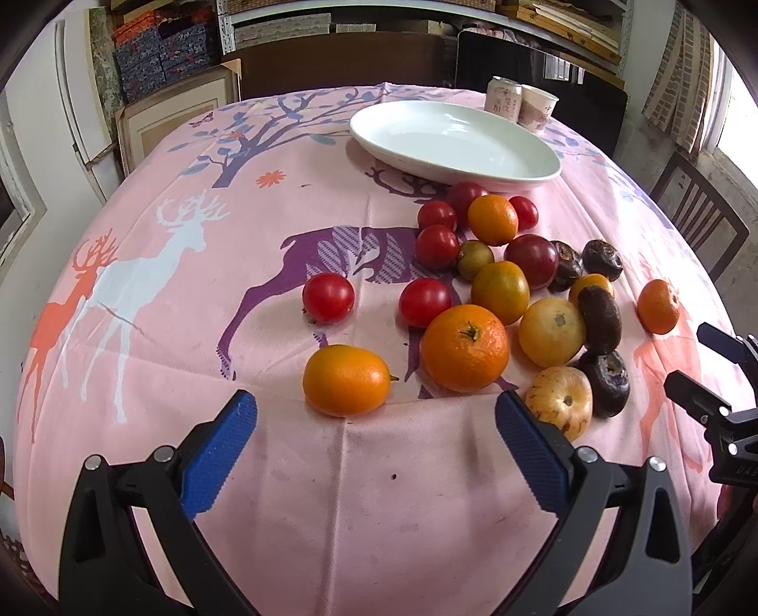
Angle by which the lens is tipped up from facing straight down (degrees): 35°
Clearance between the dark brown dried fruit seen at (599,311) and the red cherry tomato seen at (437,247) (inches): 3.1 in
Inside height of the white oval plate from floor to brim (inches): 1.3 in
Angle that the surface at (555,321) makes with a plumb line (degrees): 82°
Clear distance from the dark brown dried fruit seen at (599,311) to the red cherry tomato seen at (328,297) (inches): 5.0 in
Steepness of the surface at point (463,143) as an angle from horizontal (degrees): 2°
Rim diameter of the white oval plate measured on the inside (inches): 9.4 in
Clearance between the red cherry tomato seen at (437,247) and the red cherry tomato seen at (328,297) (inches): 2.0 in
